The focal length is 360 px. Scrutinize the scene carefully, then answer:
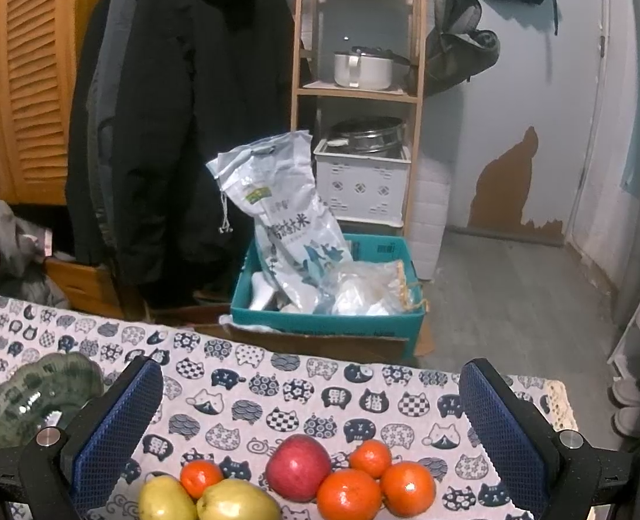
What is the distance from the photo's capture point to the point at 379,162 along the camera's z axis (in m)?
0.778

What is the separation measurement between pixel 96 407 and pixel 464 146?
65.84 inches

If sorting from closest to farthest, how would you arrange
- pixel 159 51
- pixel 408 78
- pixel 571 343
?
pixel 159 51 < pixel 408 78 < pixel 571 343

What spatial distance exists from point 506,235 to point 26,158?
2011mm

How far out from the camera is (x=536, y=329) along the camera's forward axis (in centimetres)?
109.8

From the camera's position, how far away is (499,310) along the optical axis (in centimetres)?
119.3

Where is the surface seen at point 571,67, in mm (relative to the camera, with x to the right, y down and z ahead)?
(1146, -869, 1172)

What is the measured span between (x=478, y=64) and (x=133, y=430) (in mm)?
893

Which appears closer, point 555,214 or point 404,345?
point 404,345

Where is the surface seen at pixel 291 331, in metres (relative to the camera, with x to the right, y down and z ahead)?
(-0.051, 0.126, 0.632)

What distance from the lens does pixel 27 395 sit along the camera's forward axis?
1.229 ft

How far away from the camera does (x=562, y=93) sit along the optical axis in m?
1.250

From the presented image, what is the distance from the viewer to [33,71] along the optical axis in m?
0.624

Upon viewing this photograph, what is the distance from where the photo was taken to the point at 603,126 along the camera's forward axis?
4.014ft

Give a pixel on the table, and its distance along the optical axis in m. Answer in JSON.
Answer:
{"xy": [384, 386], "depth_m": 0.453}

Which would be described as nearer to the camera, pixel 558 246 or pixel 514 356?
pixel 514 356

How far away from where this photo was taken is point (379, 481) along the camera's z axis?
13.25 inches

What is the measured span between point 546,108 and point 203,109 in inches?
58.20
